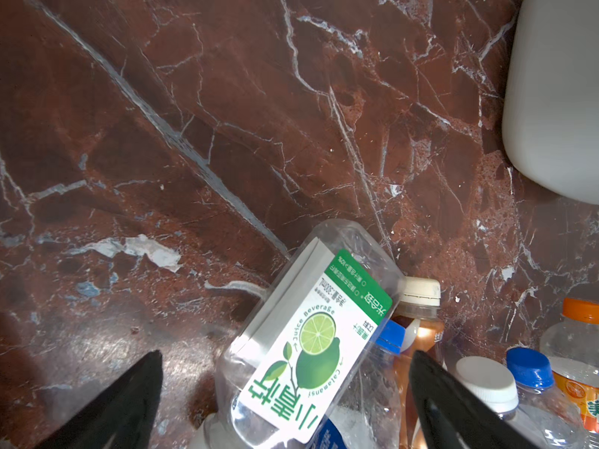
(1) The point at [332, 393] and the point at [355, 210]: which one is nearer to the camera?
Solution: The point at [332, 393] is the nearer one.
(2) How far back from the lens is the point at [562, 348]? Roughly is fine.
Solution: Roughly 0.29 m.
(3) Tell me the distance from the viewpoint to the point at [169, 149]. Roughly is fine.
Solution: Approximately 0.14 m.
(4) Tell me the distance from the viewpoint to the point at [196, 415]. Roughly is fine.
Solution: 0.16 m.
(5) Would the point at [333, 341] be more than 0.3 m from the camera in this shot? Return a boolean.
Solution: False
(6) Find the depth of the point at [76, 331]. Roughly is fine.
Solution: The depth is 0.13 m.
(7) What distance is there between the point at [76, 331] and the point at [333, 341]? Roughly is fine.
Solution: approx 0.14 m
